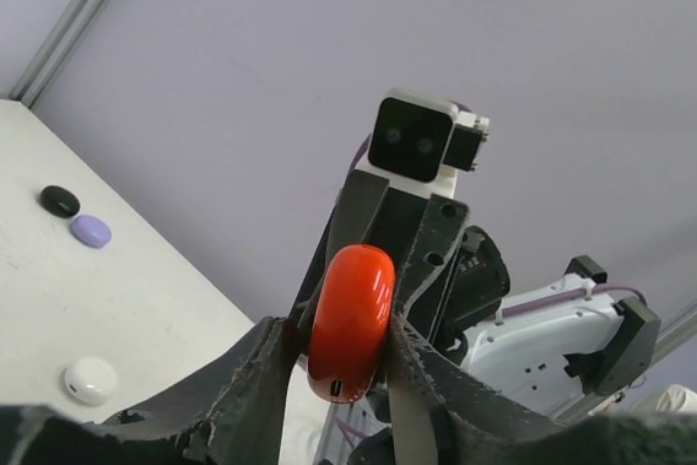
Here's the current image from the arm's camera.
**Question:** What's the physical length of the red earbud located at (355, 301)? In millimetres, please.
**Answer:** 47 millimetres.

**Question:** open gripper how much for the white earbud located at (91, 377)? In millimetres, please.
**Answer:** 46 millimetres.

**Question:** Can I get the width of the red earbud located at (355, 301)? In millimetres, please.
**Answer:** 20 millimetres.

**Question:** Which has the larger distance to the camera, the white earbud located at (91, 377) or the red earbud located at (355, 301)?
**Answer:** The white earbud.

